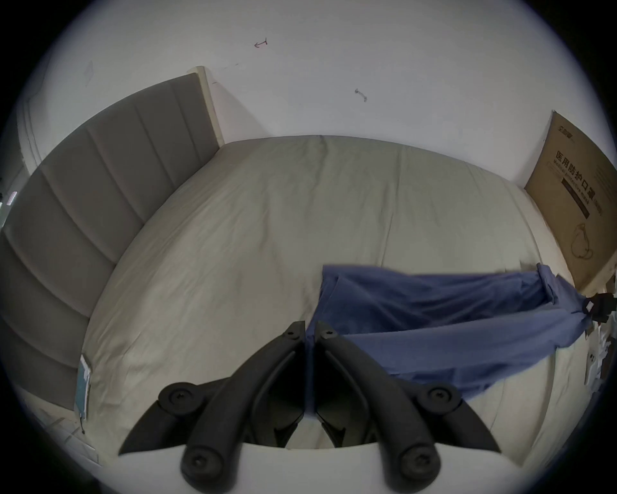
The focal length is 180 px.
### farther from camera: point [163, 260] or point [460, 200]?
Point [460, 200].

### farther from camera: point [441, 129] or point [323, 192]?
Point [441, 129].

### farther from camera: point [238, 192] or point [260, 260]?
Point [238, 192].

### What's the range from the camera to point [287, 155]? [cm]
49.9 cm.

